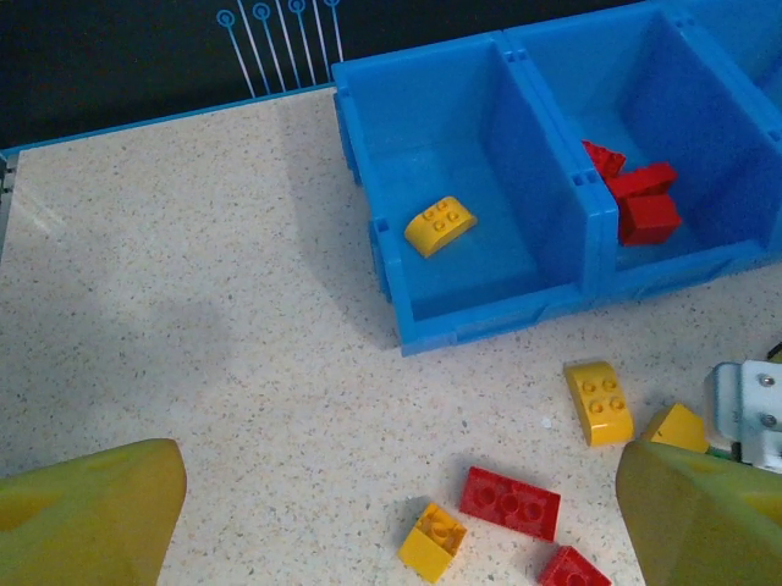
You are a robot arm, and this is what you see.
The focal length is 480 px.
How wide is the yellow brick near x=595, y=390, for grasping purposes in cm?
3.6 centimetres
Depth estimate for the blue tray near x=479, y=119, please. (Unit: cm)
46.8 centimetres
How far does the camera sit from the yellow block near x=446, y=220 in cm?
43.2 centimetres
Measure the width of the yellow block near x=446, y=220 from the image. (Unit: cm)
3.6 centimetres
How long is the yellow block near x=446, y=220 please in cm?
6.0 centimetres
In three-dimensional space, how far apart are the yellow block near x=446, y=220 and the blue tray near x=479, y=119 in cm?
11.8 centimetres
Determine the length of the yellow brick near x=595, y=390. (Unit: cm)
6.1 centimetres
